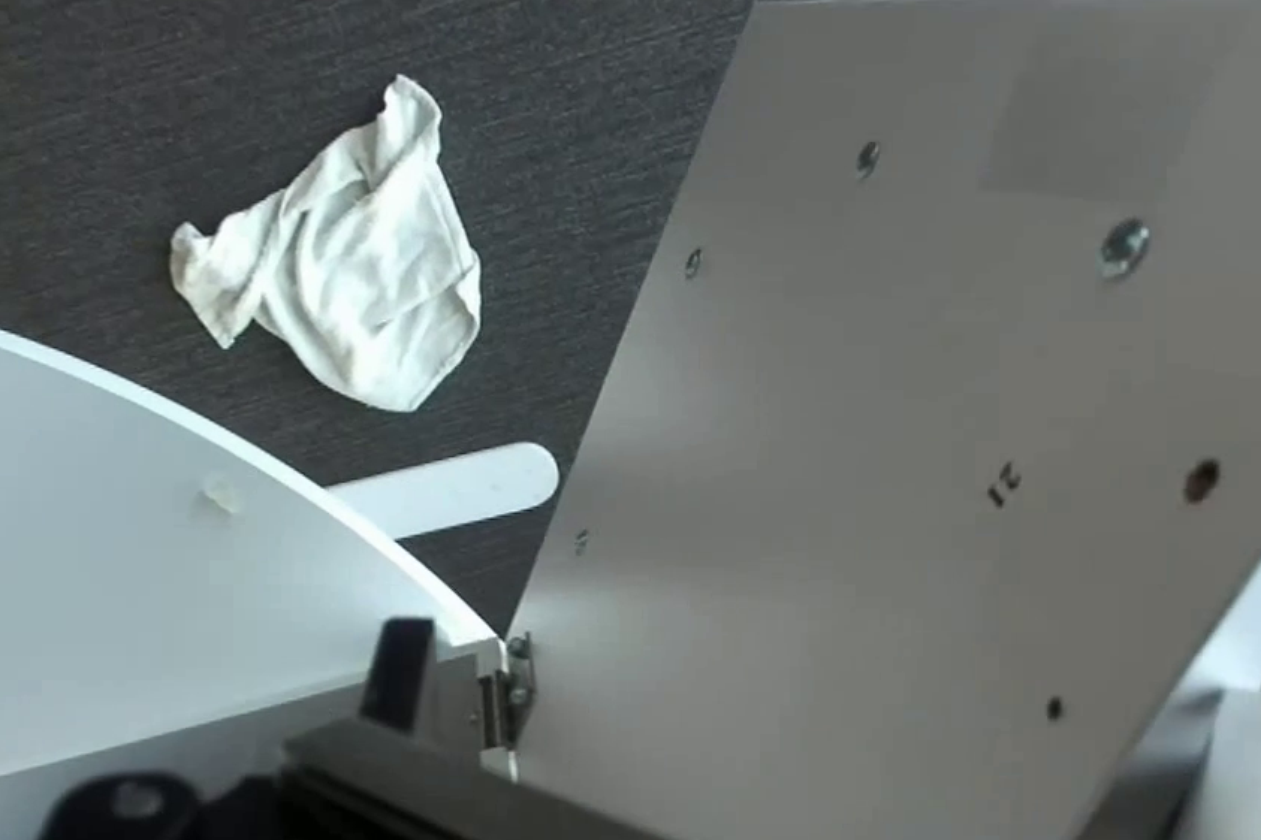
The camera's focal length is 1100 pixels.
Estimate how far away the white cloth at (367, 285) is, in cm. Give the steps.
Actual span ≈ 26.7 cm
Edge pixels: (294, 180), (437, 386)
Apparent span = √((437 - 294)² + (386 - 180)²) = 251 px
Depth = focal length × actual span / apparent span = 1100 × 26.7 / 251 = 117.0 cm
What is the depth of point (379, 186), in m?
1.14
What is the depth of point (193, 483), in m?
0.48
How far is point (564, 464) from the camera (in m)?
1.31
